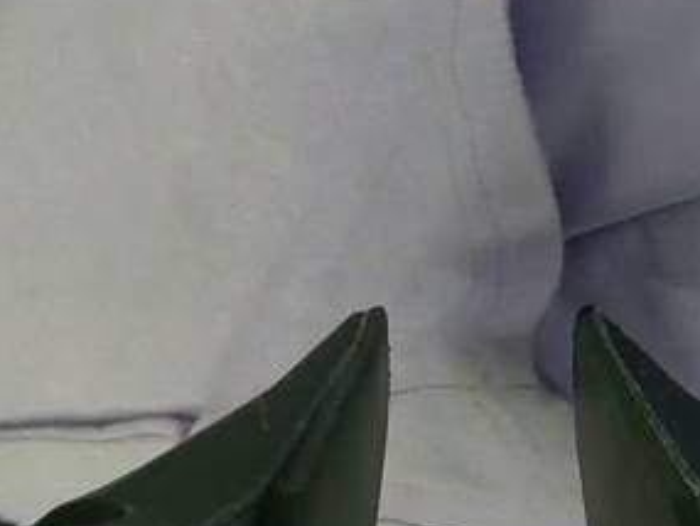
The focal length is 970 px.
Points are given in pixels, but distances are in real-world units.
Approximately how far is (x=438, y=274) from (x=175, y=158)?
5.6 centimetres

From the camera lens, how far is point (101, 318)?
0.22 meters

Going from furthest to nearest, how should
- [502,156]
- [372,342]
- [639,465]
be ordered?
1. [502,156]
2. [372,342]
3. [639,465]

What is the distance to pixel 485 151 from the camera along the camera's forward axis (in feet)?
0.54

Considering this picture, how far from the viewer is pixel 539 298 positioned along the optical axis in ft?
0.56

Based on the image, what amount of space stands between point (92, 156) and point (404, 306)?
0.07 meters

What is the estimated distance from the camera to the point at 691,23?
0.14 m

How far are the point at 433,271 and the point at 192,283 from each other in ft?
0.18

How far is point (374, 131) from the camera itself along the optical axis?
17.3cm

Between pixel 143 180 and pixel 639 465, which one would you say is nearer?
pixel 639 465

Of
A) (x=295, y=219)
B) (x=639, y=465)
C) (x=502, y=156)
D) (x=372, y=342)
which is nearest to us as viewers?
(x=639, y=465)

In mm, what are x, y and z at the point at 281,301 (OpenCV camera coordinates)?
(-13, 8, 200)

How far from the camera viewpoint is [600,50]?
0.15 meters

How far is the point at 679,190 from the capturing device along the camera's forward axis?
0.508ft

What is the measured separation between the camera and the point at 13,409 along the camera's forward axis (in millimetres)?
248

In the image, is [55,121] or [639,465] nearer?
[639,465]

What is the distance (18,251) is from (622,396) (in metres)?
0.15

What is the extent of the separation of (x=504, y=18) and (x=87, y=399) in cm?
14.1

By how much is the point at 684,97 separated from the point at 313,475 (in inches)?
3.68

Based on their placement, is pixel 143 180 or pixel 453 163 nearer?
pixel 453 163

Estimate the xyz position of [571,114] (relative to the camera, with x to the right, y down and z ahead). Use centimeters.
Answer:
(3.6, -2.4, 15.5)

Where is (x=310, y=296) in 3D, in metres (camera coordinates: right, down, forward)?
(-0.007, 0.006, 0.197)

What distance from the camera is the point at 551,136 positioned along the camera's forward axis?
15.7 centimetres
